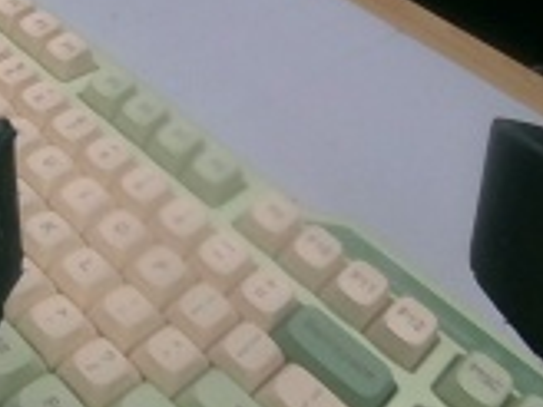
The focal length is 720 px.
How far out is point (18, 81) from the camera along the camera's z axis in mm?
268

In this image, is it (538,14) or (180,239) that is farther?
(538,14)

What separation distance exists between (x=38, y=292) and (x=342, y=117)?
0.716 feet

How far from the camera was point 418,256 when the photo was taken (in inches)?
12.71

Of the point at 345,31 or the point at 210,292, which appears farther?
the point at 345,31

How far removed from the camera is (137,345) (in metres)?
0.210

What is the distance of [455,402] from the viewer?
228mm

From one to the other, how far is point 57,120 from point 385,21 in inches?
12.81

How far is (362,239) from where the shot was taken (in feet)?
0.884

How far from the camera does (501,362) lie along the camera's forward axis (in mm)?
246

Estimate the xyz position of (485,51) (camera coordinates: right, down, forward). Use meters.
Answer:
(0.155, -0.113, 0.542)

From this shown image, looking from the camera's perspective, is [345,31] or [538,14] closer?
[345,31]

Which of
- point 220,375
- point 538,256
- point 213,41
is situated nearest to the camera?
point 538,256

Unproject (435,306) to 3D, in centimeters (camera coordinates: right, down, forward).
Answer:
(5.5, 3.4, 25.6)

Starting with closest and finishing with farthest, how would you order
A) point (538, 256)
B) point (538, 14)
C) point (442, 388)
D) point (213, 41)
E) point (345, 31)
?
1. point (538, 256)
2. point (442, 388)
3. point (213, 41)
4. point (345, 31)
5. point (538, 14)

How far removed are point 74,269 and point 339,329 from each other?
3.28 inches

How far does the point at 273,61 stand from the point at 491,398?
0.236 m

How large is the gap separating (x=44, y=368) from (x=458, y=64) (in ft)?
1.275

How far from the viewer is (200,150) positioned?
267 mm

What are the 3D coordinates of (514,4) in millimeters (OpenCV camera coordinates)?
(564, -469, 1725)

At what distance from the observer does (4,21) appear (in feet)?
0.969

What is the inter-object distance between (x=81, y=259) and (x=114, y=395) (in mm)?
46

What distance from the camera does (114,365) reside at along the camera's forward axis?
0.656 ft
